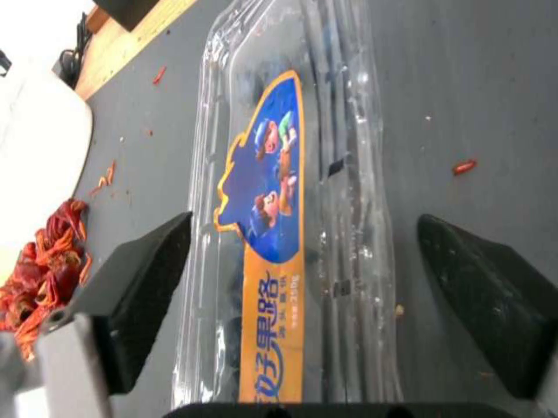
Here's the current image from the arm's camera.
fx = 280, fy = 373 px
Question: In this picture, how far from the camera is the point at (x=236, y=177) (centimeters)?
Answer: 14.7

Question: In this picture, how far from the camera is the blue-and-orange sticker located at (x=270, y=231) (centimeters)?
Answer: 12.4

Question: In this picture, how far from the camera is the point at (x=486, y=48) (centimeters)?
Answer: 12.4

